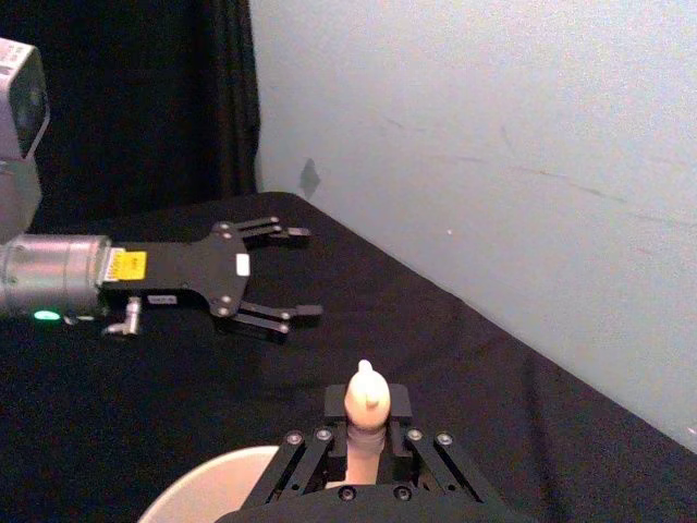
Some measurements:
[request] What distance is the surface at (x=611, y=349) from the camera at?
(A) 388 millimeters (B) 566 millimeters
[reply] A
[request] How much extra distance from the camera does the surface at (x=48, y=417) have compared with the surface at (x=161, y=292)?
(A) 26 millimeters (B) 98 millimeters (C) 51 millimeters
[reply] C
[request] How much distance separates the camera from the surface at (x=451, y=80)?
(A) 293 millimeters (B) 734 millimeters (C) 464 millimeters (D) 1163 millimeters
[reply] C
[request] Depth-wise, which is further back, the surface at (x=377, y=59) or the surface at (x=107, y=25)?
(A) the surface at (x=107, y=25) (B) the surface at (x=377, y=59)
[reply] A
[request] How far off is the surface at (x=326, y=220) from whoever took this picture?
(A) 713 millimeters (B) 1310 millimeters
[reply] A
